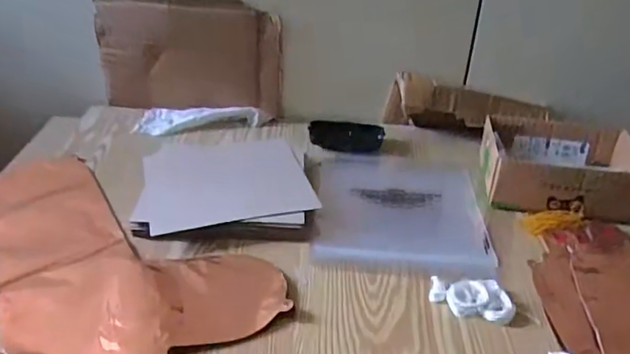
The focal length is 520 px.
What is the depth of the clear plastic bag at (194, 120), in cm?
79.1
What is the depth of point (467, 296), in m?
0.500
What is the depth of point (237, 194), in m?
0.647
